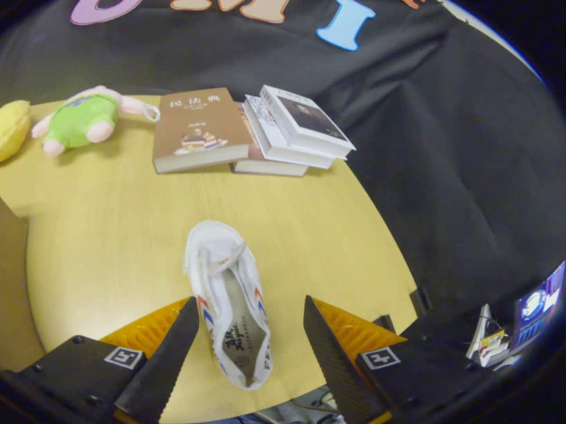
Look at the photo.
Could you figure out which of point (x=294, y=255) and the wooden table at (x=110, y=236) is farther away? Reply in plain English. Answer: It's point (x=294, y=255).
Could you figure out which of the green plush toy at (x=82, y=119) and the brown book at (x=199, y=129) is farther away? Reply in plain English. Answer: It's the brown book.
Could you figure out which of point (x=437, y=209) and point (x=377, y=280) is farther away? Reply in plain English. Answer: It's point (x=437, y=209).
